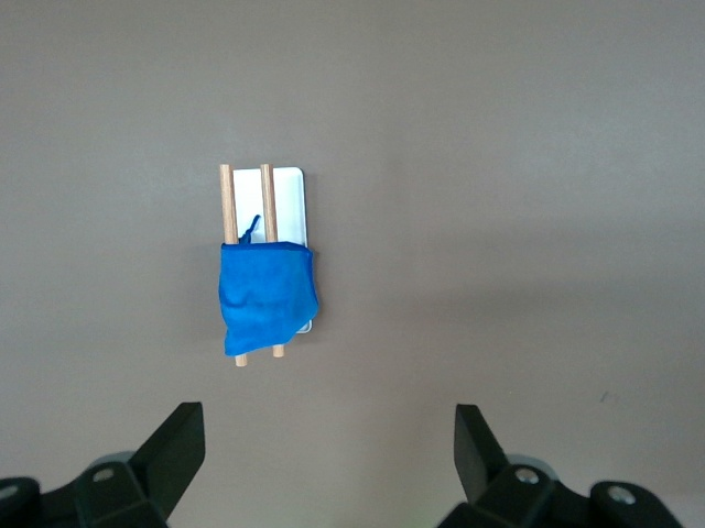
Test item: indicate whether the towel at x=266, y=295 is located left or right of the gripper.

left

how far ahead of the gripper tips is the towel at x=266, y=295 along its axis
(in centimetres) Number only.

35.3

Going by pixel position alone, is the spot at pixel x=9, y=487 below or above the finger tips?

below

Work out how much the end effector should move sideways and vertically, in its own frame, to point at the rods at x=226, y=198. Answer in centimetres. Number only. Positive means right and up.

-13.9, 11.4

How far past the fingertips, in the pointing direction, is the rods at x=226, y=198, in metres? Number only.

0.335

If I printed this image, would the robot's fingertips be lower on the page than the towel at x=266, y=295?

yes

